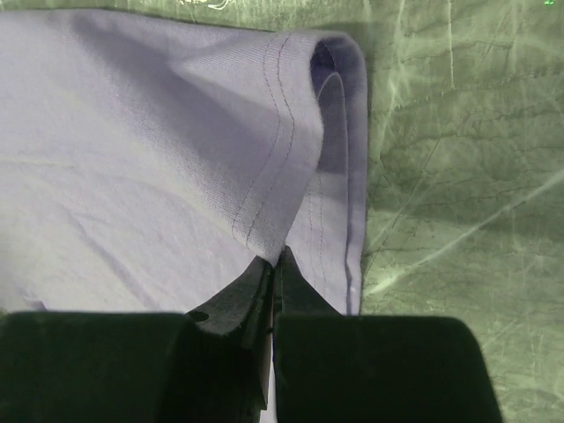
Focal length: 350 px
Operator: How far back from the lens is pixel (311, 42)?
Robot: Approximately 0.117 meters.
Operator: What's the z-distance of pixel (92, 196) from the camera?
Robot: Approximately 0.261 meters.
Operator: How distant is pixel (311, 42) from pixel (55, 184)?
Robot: Approximately 0.256 meters.
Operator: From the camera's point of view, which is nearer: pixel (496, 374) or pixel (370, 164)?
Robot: Pixel (370, 164).
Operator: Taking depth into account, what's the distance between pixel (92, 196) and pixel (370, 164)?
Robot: Approximately 0.215 meters.
